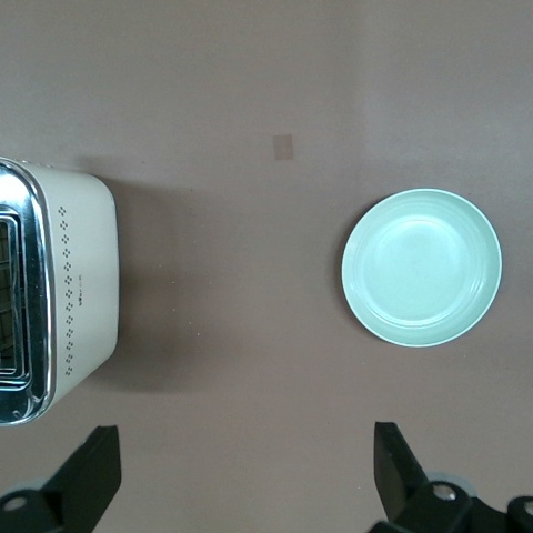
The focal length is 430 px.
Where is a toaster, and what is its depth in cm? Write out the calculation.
Position in the image: (27, 230)
Endpoints: (18, 162), (18, 423)
Apparent span = 423 − 162 = 261 px
Actual span ≈ 23.9 cm
Depth = focal length × actual span / apparent span = 430 × 23.9 / 261 = 39.4 cm
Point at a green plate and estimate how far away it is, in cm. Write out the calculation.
Position in the image: (422, 260)
Endpoints: (342, 267), (501, 267)
Apparent span = 501 − 342 = 159 px
Actual span ≈ 20.0 cm
Depth = focal length × actual span / apparent span = 430 × 20.0 / 159 = 54.1 cm
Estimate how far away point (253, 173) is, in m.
0.541
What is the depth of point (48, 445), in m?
0.595
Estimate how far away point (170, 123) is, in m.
0.533
